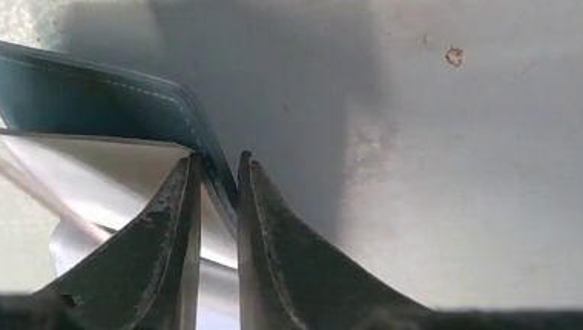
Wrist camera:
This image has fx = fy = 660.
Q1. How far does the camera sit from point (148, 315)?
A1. Point (148, 315) sits about 0.067 m away.

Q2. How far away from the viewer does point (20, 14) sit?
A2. 0.208 m or so.

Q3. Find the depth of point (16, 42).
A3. It's 0.214 m away.

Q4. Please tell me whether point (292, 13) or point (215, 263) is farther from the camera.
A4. It would be point (215, 263).

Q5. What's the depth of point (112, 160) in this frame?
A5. 0.157 m.

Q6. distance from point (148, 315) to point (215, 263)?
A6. About 0.122 m apart.

